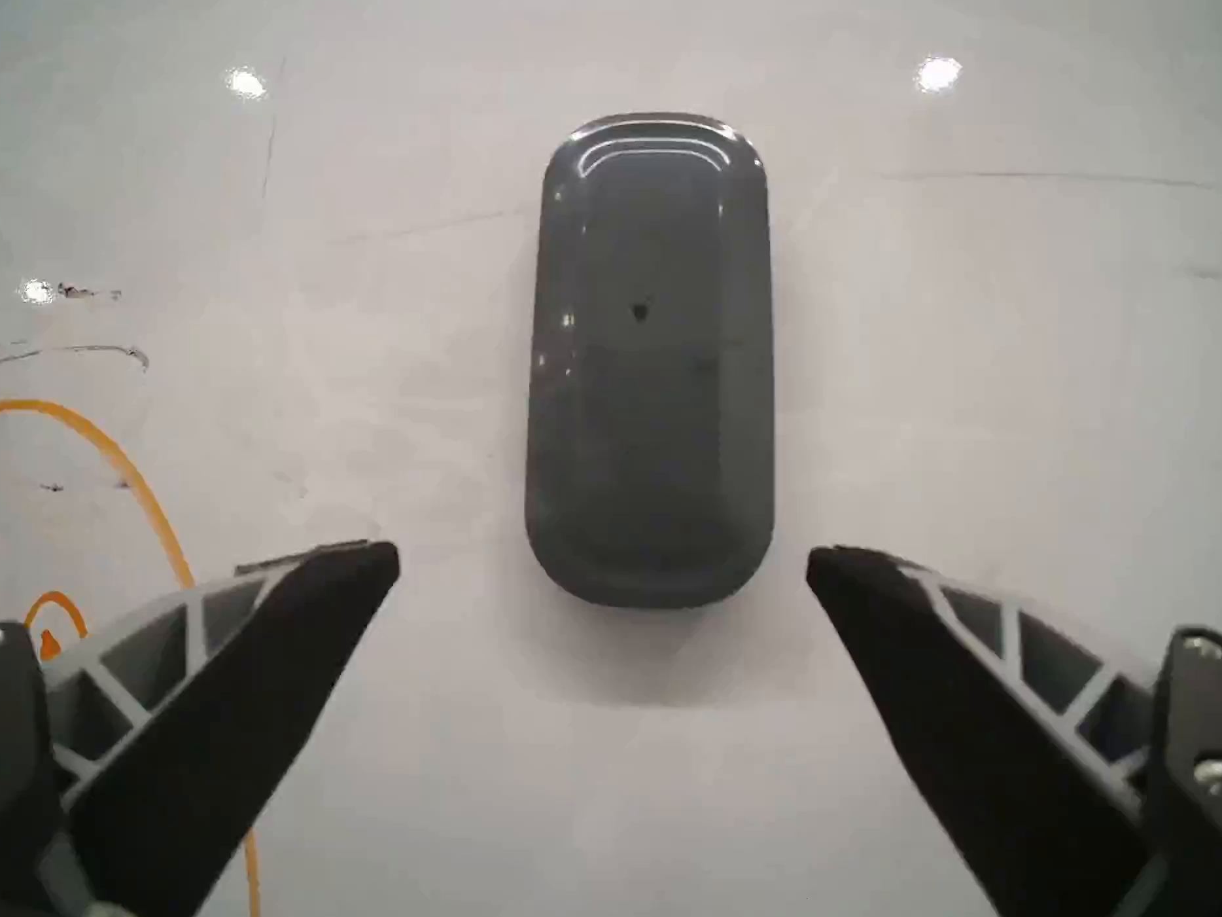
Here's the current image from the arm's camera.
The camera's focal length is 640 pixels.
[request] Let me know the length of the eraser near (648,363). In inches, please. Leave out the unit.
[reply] 4.9
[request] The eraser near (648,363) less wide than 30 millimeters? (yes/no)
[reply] no
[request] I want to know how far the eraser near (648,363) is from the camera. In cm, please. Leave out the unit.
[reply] 15.0
